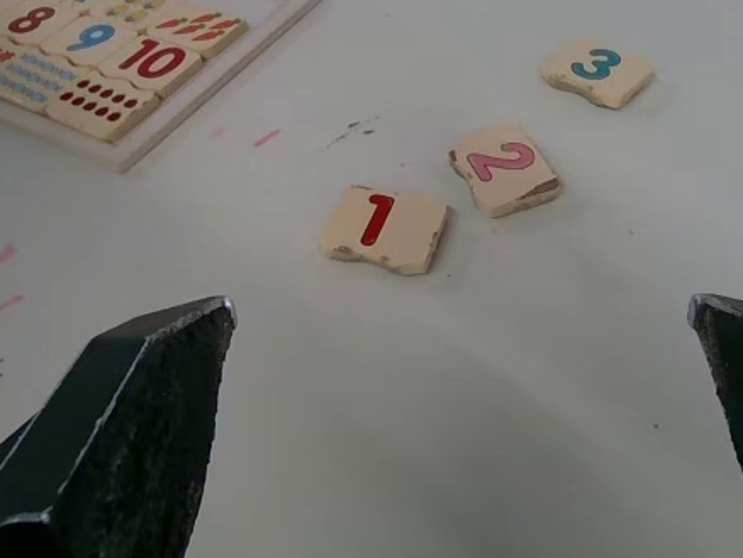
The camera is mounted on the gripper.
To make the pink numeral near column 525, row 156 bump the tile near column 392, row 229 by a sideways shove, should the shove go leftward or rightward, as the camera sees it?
Leftward.
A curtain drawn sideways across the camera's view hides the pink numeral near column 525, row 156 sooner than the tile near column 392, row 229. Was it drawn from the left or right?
Right.
